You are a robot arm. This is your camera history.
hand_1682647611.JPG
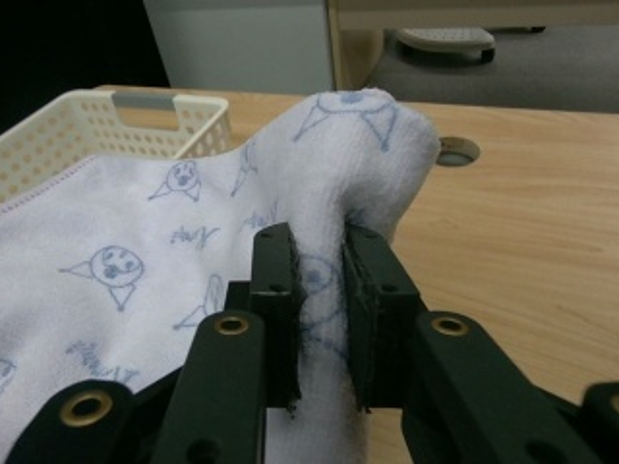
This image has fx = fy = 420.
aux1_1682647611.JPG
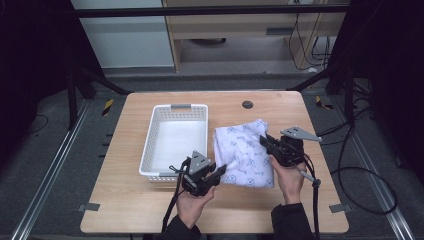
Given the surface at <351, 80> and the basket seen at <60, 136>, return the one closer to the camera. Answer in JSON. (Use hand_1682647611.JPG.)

{"value": "basket seen at <60, 136>"}

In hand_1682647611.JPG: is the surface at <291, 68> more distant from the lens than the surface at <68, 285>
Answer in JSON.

{"value": true}

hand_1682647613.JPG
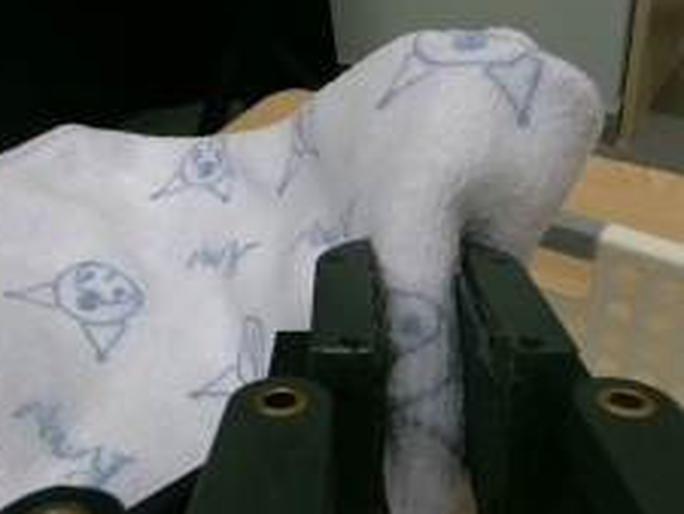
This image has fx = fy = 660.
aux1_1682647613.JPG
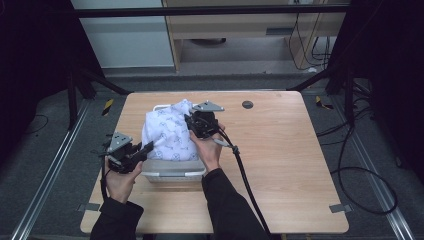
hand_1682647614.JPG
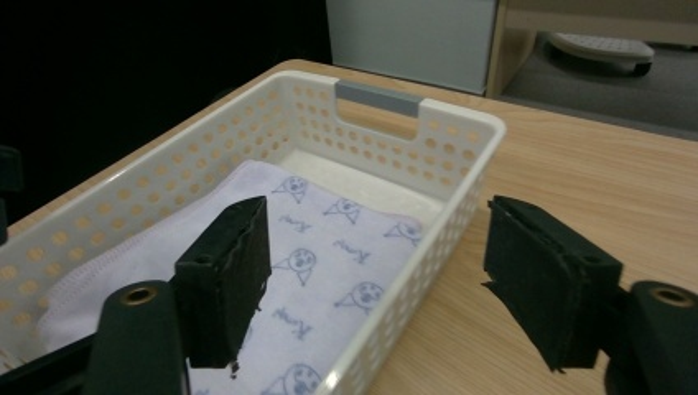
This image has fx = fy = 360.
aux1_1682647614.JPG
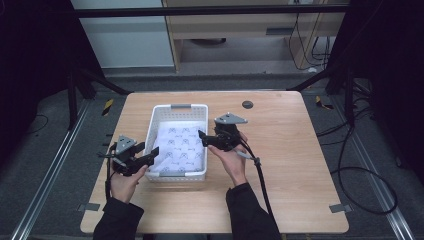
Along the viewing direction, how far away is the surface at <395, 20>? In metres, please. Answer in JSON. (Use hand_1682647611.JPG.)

{"value_m": 1.312}

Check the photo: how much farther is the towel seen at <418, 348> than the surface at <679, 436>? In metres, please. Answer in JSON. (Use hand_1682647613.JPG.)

{"value_m": 0.029}

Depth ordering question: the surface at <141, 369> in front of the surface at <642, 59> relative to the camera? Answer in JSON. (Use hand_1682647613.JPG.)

{"value": true}

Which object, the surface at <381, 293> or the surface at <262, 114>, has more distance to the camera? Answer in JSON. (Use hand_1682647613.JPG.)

{"value": "surface at <262, 114>"}

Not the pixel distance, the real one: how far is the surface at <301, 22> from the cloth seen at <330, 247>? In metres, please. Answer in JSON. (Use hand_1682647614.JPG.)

{"value_m": 1.167}

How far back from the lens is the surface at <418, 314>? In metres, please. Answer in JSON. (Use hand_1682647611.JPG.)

{"value_m": 0.074}

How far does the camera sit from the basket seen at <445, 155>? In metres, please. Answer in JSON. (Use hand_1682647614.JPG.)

{"value_m": 0.267}

